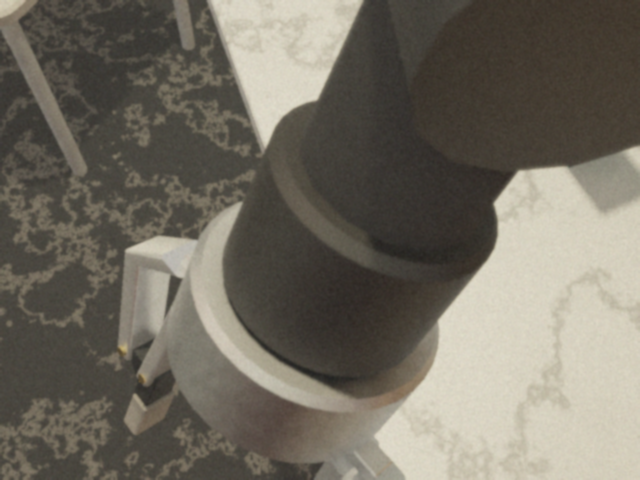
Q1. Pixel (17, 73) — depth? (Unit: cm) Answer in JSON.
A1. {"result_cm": 163.0}

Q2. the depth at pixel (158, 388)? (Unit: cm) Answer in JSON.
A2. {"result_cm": 31.7}

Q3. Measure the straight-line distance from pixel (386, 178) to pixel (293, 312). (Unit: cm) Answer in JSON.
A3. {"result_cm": 4.6}

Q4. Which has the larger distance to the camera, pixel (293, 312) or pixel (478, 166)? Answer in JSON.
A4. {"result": "pixel (293, 312)"}

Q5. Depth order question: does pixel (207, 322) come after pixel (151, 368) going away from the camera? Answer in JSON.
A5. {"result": false}

